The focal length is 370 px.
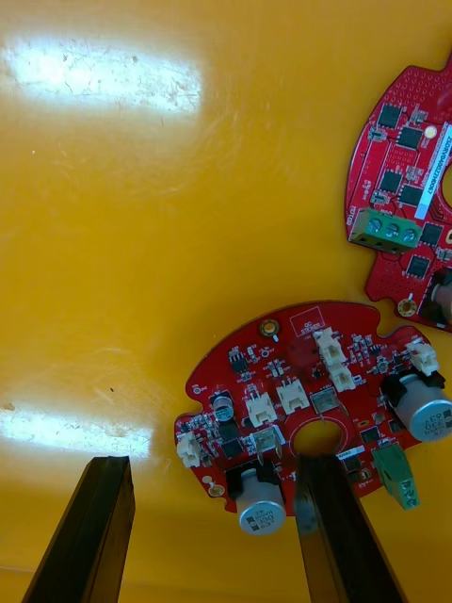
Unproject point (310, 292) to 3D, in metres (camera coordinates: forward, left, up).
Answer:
(0.125, -0.031, 0.000)

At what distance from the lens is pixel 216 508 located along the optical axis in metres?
0.144

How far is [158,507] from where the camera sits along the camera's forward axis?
0.144 m

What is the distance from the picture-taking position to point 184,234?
0.120 meters

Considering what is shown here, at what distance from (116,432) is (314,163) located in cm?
11.6

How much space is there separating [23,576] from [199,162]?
0.578 ft

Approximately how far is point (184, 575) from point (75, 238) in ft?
0.463

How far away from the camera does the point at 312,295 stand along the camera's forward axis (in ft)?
0.410

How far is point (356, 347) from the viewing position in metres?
0.116

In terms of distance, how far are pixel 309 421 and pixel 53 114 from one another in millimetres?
128

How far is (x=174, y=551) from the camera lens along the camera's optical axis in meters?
0.148

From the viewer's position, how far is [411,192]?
11.3 centimetres

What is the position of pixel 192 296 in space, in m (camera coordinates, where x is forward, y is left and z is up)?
(0.125, 0.008, -0.001)

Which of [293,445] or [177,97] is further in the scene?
[293,445]

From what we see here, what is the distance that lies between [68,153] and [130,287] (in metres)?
0.046

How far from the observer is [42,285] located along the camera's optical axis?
0.404 ft

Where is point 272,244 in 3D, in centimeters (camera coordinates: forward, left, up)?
(12.1, -1.8, 1.6)

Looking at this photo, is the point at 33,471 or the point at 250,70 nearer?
the point at 250,70

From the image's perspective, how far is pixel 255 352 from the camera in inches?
4.54

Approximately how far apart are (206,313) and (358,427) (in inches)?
2.64

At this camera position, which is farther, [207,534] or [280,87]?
[207,534]
